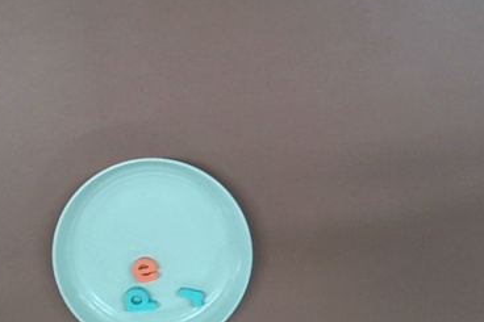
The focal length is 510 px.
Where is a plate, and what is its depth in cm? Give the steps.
Pixel: (151, 239)
Edge pixels: (53, 254), (251, 254)
Size in the image = 251 - 53 = 198 px
Actual size ≈ 19.9 cm
Depth = focal length · actual size / size in the image = 510 · 19.9 / 198 = 51.3 cm
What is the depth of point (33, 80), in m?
0.510
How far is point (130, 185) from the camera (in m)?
0.518
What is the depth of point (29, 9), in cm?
50.2
